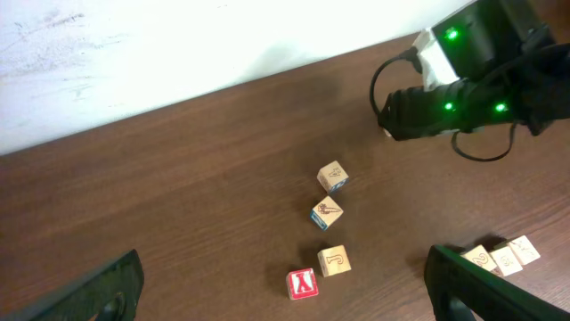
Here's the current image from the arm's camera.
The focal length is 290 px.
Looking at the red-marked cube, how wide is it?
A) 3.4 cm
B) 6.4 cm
A)
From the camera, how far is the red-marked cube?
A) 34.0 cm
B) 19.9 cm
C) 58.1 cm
A)
